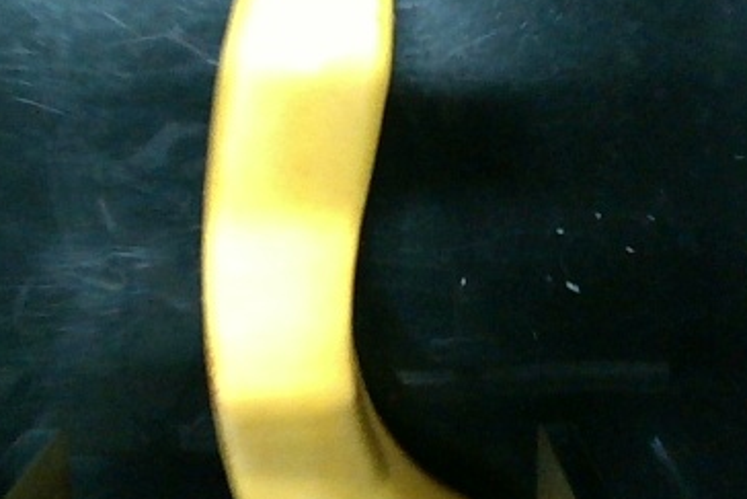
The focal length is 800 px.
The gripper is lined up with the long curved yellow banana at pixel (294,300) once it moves 0 centimeters left and 3 centimeters up.
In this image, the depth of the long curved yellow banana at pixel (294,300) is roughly 17 centimeters.
